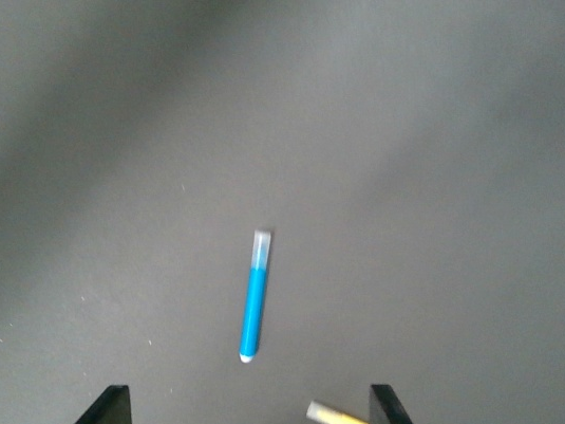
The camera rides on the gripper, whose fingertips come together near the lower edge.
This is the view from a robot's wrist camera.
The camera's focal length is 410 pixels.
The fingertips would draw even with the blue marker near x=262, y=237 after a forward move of 0.243m.
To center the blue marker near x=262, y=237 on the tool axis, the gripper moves 0.007m to the right and 0.050m up.
